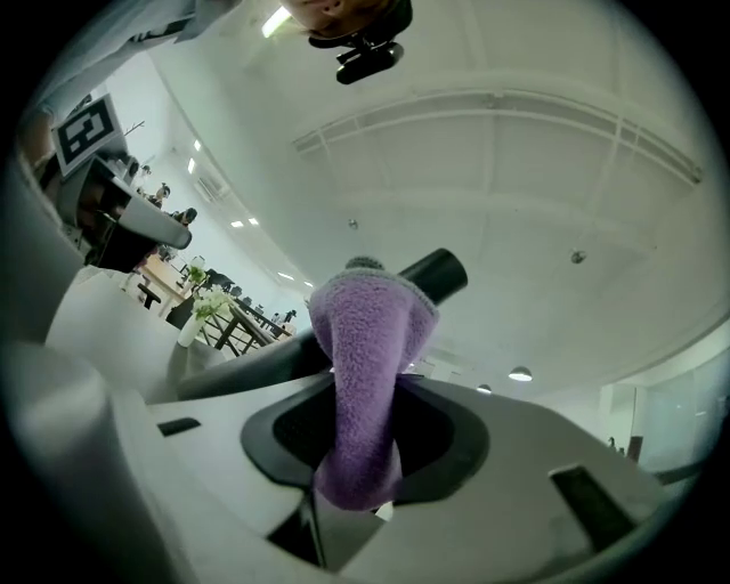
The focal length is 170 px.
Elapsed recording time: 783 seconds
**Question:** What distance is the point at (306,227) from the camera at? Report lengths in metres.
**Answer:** 3.18

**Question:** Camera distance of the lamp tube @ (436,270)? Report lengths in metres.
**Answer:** 0.14

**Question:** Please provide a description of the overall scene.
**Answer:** A purple fuzzy cloth hangs in the centre of a wide, circular fisheye view, draped near a dark cylindrical bar. Part of a person wearing dark headgear appears at the top, and a black-and-white square marker is visible at the left. The background is a bright indoor space with a white ceiling, lights, tables and a vase of pale flowers.

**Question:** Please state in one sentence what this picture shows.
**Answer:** The picture shows a fisheye view of a purple fuzzy cloth hanging over a dark bar in front of a gripper, inside a bright room with a white ceiling.

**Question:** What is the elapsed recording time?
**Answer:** 783 seconds

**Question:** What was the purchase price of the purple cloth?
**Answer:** The photo cannot show its price.

